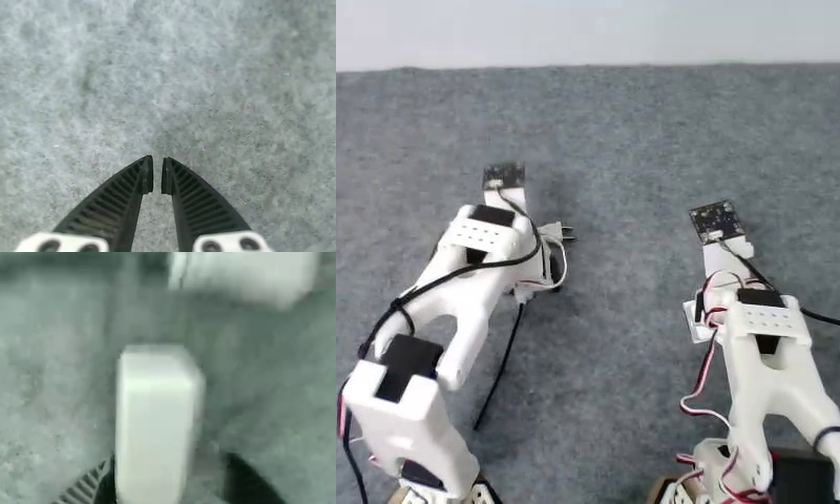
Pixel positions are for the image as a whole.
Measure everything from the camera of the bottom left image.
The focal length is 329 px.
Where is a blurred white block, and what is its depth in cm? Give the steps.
Pixel: (247, 263)
Edges: (168, 269), (317, 269)
Size in the image = 317 - 168 = 149 px
Physical size ≈ 4.8 cm
Depth = focal length × physical size / size in the image = 329 × 4.8 / 149 = 10.6 cm
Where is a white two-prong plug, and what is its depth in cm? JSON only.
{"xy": [156, 431], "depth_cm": 9.8}
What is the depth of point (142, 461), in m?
0.10
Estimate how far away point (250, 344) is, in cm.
11.3
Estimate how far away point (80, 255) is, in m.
0.10
